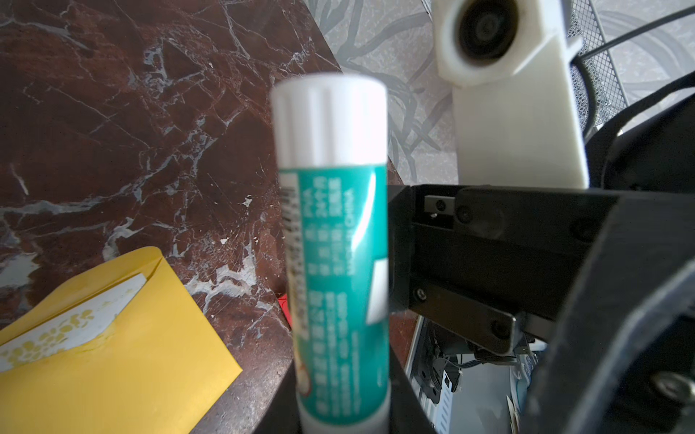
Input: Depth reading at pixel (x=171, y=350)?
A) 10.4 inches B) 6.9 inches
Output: B
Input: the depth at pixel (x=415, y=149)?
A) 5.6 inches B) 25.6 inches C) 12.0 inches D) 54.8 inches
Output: B
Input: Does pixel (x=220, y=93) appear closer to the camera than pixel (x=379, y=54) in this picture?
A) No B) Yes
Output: B
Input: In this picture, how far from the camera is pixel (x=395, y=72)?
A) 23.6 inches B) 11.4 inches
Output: A
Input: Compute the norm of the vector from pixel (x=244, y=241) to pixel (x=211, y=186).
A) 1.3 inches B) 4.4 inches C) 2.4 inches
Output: C
